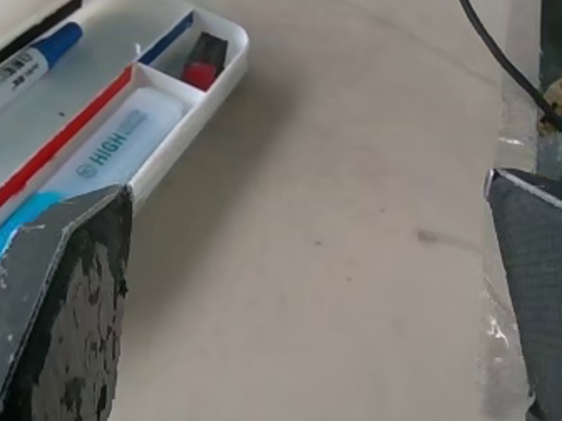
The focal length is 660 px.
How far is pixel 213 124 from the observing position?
29.5 cm

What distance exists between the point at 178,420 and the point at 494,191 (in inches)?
5.00

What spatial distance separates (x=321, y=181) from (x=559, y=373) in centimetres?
20.8

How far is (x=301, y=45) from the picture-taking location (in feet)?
1.170

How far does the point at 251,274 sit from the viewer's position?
24.2cm

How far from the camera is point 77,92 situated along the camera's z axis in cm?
28.1

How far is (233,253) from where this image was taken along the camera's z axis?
24.6 centimetres

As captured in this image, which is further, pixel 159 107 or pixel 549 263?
pixel 159 107

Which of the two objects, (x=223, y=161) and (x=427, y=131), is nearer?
(x=223, y=161)

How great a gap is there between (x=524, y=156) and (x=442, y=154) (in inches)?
2.01

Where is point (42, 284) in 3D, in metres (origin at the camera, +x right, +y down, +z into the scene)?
(-0.025, 0.008, 0.068)

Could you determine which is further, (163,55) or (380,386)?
(163,55)

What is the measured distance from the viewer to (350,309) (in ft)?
0.802

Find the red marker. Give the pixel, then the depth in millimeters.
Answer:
(201, 76), 292 millimeters

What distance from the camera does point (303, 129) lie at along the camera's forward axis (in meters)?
0.308

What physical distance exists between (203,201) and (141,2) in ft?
0.414

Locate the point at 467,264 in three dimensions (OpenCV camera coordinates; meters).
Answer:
(0.077, 0.022, 0.278)

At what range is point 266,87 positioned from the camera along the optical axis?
0.323 metres
